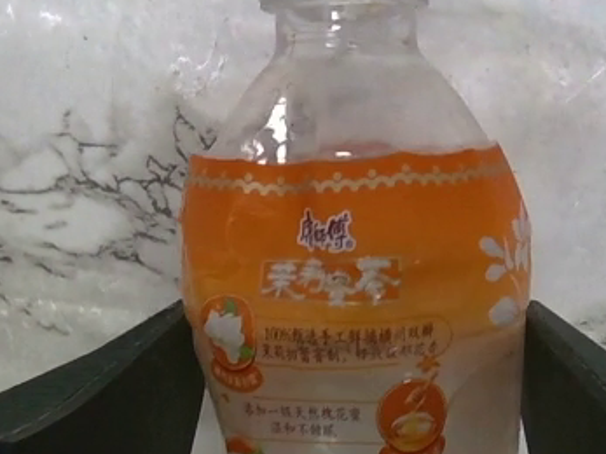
> From where this photo was taken, how far away is the surface at [287, 435]?
11.2 cm
> For the surface at [299, 9] and the surface at [605, 257], which is farther from the camera?
the surface at [605, 257]
> Find the real distance, not the image one, between the surface at [248, 96] and the surface at [199, 72].
4.7 cm
> camera distance: the surface at [199, 72] less than the surface at [248, 96]?
no
> What's the range from the camera to the surface at [6, 74]?
16.2 cm
> Camera-to-surface at [330, 13] range?
11.5 cm
> Measure the straight-line distance from the surface at [299, 9] to the surface at [287, 435].
7.1 cm
